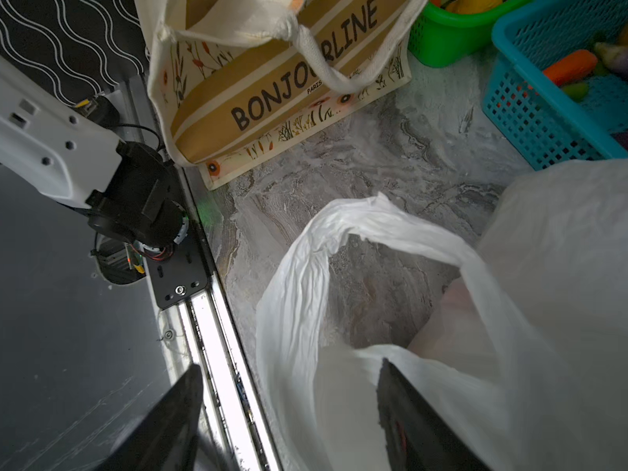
**Estimate how far from the lens point 337,117 is. (in centimeters)**
41cm or so.

**Estimate how far from the lens point 381,318 is. (in centimeters)**
32cm or so.

**Estimate how far from the lens point 424,286 is. (in centimeters)**
33cm or so.

**Estimate how far from the lens point 263,416 is. (in centimeters)**
29cm or so.

